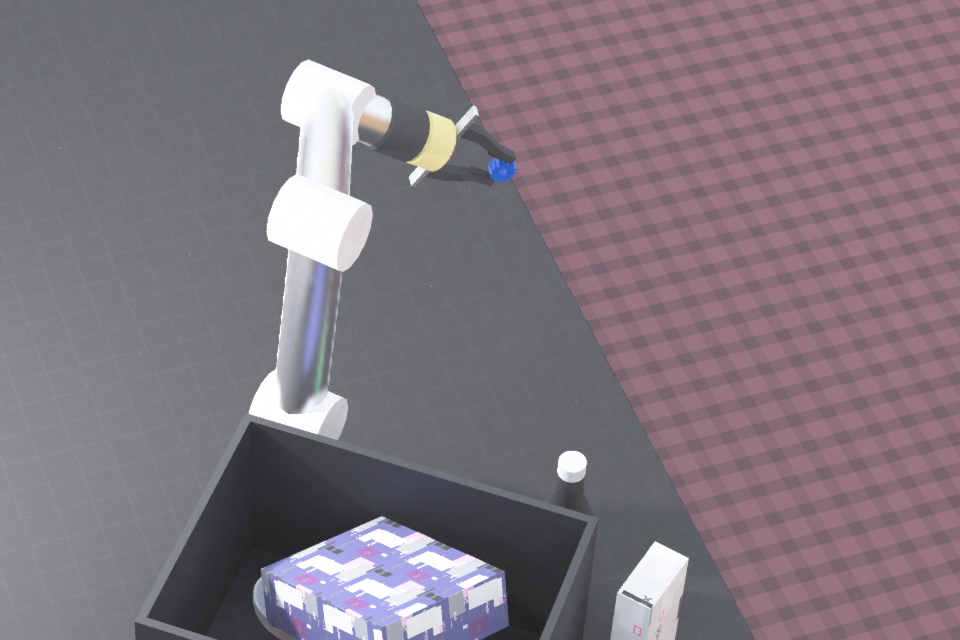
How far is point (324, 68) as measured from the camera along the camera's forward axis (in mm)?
3419

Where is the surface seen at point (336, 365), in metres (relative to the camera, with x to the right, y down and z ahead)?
(-0.172, 0.054, 3.519)

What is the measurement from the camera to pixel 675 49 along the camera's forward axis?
17.246ft

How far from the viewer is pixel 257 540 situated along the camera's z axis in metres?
3.312

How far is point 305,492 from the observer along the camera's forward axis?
3220 mm

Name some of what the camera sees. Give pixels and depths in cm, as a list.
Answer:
- gear [501, 170]: 357.9 cm

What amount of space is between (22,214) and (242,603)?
2.194ft

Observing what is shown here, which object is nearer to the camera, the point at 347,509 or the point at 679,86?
the point at 347,509

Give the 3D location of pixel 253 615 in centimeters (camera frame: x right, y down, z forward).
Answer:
(-25.1, 32.7, 325.8)

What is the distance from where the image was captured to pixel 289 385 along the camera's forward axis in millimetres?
3181

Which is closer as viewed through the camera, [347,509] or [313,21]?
[347,509]

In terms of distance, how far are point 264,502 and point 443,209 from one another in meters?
0.596

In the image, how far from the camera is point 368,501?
10.480 feet

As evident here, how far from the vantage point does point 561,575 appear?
3.173m

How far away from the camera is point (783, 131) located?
5.127 meters

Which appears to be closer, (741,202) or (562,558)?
(562,558)

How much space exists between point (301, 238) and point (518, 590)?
0.476 metres

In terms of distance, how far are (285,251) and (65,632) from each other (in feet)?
2.069
